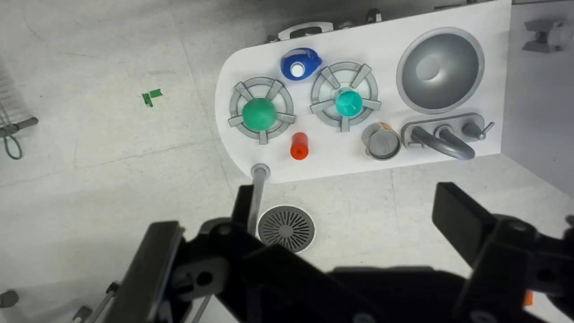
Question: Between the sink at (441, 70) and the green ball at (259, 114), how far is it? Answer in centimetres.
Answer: 38.3 cm

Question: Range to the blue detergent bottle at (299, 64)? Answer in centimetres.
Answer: 55.0 cm

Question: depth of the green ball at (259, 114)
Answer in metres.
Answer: 0.617 m

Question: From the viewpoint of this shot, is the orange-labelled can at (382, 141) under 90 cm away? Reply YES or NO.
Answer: YES

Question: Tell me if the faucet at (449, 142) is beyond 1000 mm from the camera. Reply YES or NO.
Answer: NO

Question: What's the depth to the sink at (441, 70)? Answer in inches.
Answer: 26.5 in

